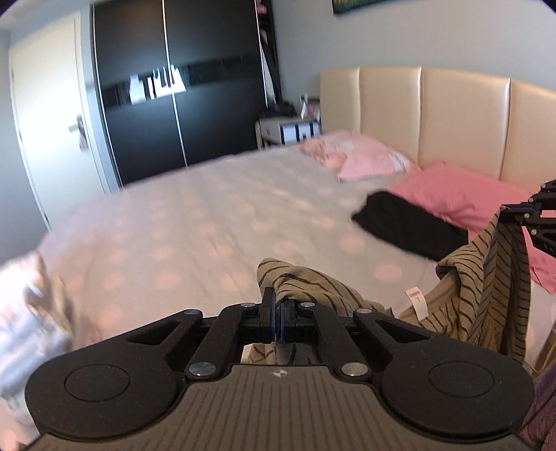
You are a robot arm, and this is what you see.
Q: What's the camera-distance offset of point (245, 28) beyond point (273, 247)? (Unit: cm) Just the number.
A: 123.2
Q: What distance separates point (179, 271) from the camera? (Unit: cm) Just the number.
A: 63.7
Q: From point (101, 99), how far is point (285, 66)? (Unit: cm) Just the number.
A: 177.1
